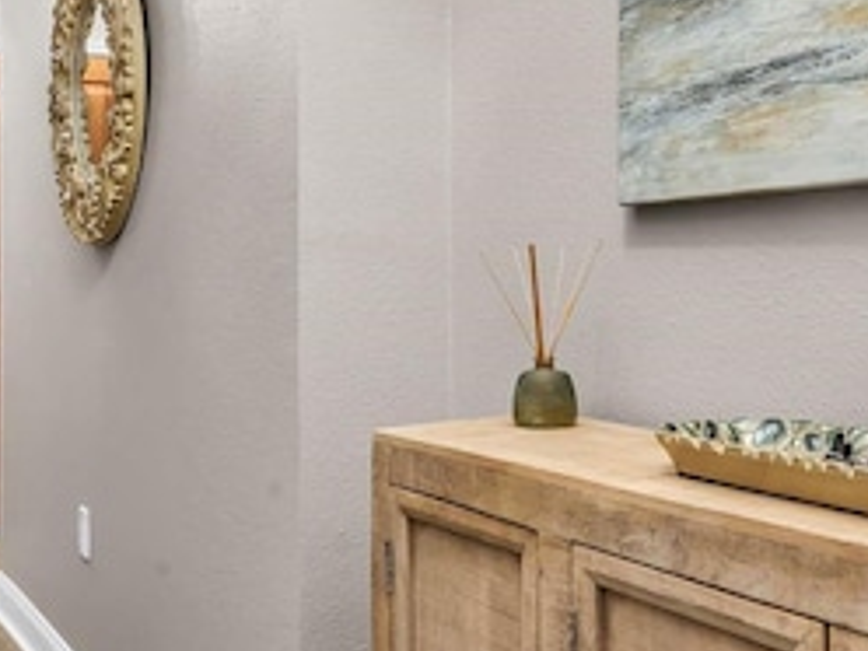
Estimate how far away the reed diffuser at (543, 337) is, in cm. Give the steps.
Edges: (537, 243), (531, 430)
True size ~ 26.1 cm
Size in pixels = sqrt((537 - 531)**2 + (430 - 243)**2) = 187 px
Focal length ~ 1120 px
Distance = focal length * true size / size in pixels = 1120 * 26.1 / 187 = 156.3 cm
